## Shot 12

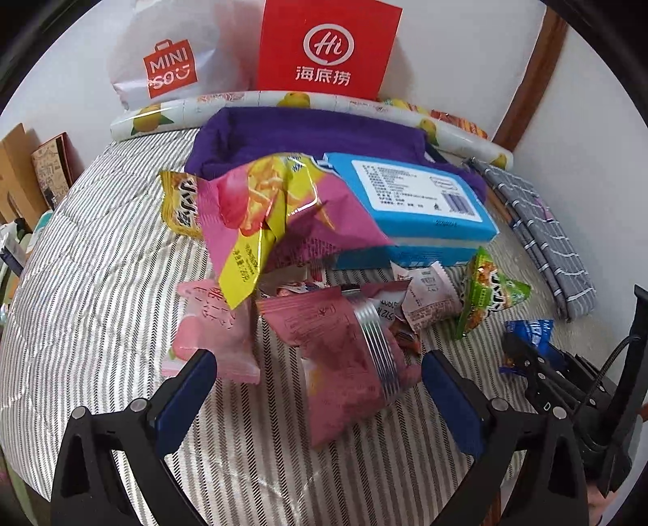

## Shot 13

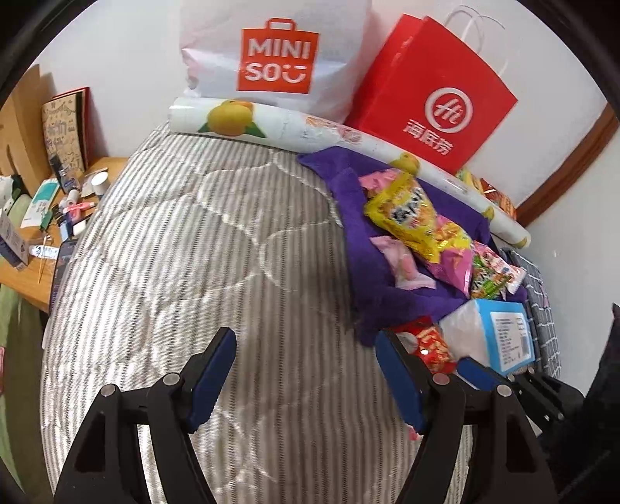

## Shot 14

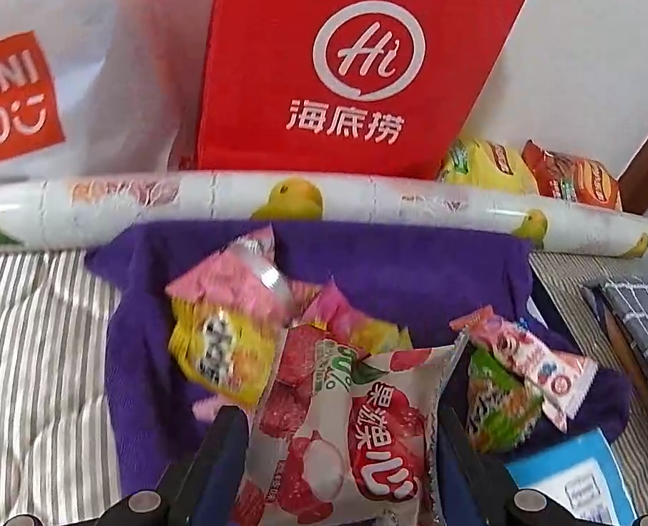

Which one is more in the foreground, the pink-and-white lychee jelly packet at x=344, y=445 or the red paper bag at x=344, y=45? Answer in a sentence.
It looks like the pink-and-white lychee jelly packet is nearer.
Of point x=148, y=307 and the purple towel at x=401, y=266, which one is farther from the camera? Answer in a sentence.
That would be the purple towel at x=401, y=266.
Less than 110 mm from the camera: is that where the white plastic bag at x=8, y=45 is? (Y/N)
N
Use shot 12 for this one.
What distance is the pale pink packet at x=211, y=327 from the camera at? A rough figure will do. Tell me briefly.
121 mm.
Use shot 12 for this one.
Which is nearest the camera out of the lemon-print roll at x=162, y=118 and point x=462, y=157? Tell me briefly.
Going with the lemon-print roll at x=162, y=118.
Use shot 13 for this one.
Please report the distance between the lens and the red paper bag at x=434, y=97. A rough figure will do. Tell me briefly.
Roughly 246 mm.
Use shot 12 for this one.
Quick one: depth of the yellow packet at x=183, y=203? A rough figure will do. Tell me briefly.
Roughly 154 mm.
